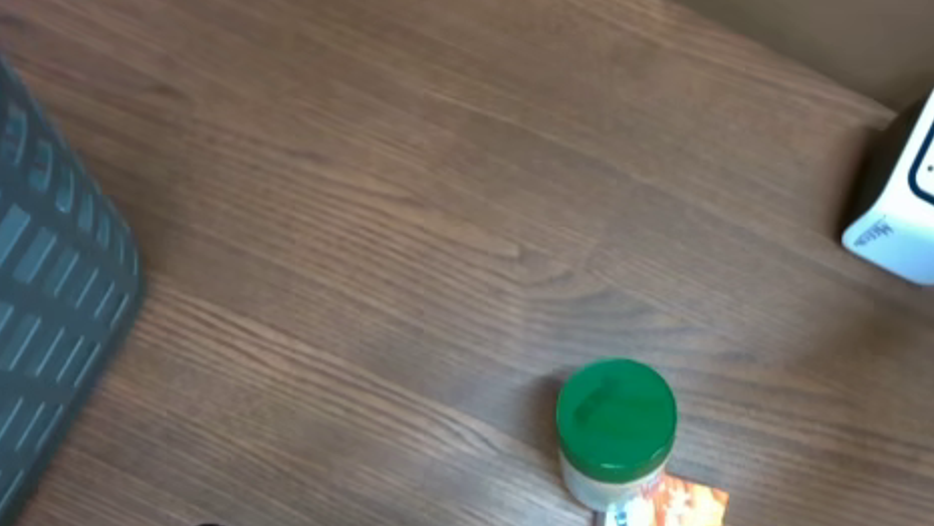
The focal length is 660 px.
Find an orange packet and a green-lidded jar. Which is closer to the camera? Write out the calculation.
Orange packet: pixel (661, 524), depth ≈ 40.4 cm
Green-lidded jar: pixel (617, 402), depth ≈ 35.5 cm
Compare the depths: 35.5 < 40.4
Closer to the camera: green-lidded jar
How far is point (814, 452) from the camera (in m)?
0.462
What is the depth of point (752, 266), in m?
0.488
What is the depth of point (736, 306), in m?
0.478
